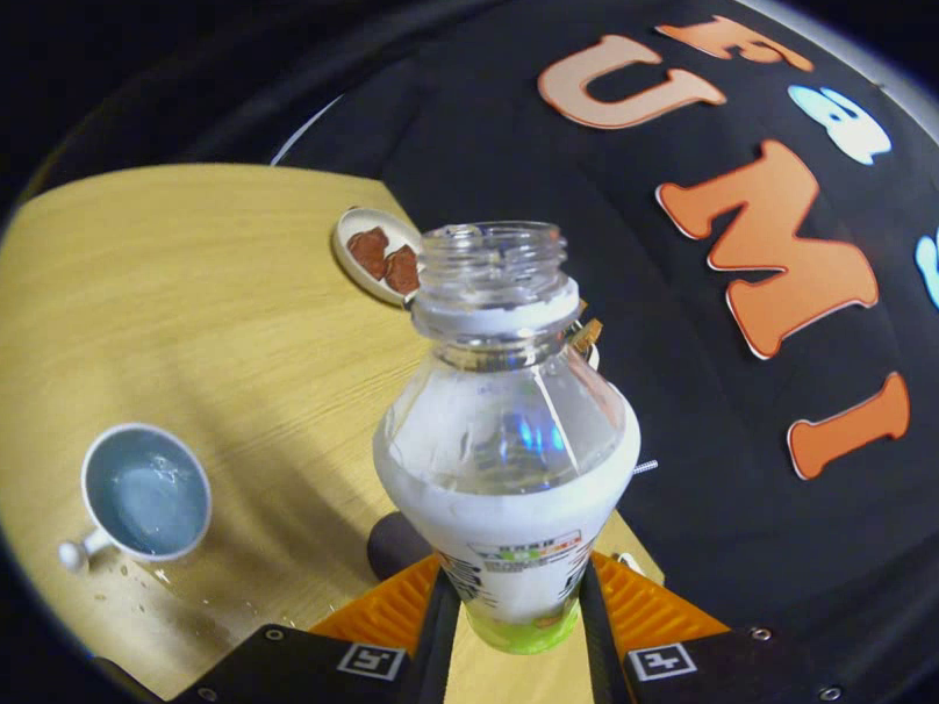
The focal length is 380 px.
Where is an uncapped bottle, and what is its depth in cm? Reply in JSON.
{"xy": [507, 455], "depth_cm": 7.1}
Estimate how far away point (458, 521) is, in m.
0.070
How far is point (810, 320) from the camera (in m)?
0.464
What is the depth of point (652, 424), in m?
0.622
